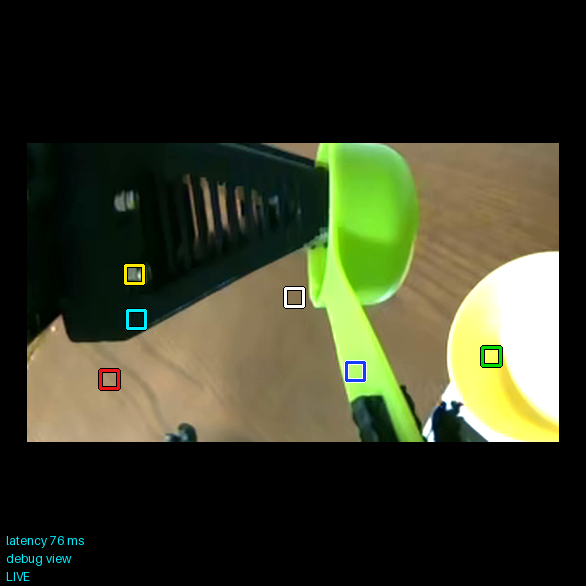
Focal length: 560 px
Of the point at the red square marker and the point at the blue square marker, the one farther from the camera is the point at the red square marker.
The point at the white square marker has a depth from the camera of 59.9 centimetres.
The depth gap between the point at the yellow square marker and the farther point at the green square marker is 22.5 centimetres.
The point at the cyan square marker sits 16.0 centimetres from the camera.
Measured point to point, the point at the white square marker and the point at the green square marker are 25.9 centimetres apart.
